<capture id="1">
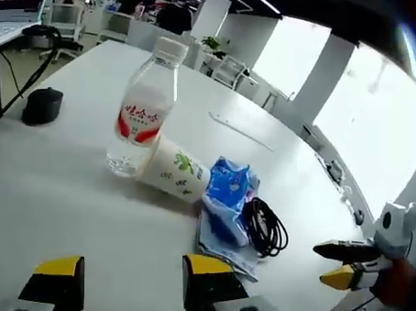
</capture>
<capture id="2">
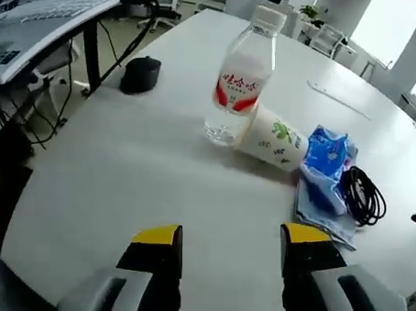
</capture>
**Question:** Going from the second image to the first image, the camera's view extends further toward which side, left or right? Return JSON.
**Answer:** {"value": "right"}

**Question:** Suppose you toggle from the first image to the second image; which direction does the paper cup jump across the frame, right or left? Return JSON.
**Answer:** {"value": "right"}

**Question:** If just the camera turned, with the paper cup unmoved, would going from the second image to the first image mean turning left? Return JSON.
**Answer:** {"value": "no"}

